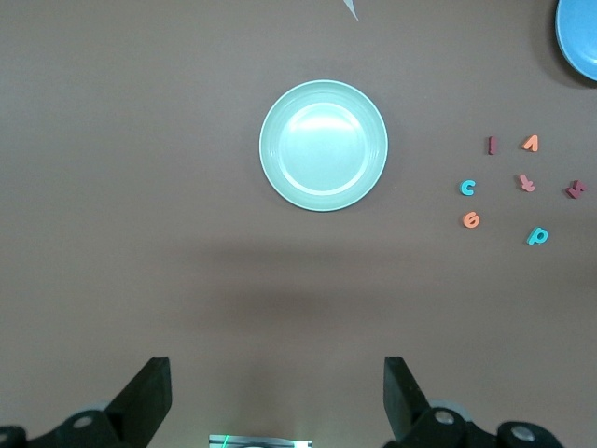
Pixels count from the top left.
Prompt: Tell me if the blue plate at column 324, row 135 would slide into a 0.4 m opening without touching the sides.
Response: Yes.

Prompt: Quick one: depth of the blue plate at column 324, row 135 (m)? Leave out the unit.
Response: 0.567

